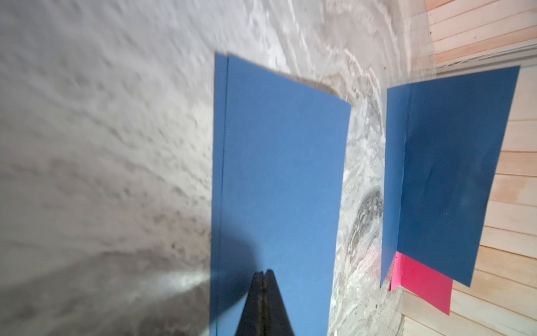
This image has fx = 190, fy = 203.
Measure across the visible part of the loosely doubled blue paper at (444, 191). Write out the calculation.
Physical size ≈ 29.0 cm
Edge pixels: (439, 271), (453, 77)
Size in the image = sqrt((453 - 439)^2 + (271 - 77)^2) = 195 px
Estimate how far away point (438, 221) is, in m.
0.298
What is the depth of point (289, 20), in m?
0.096
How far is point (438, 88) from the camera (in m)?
0.258
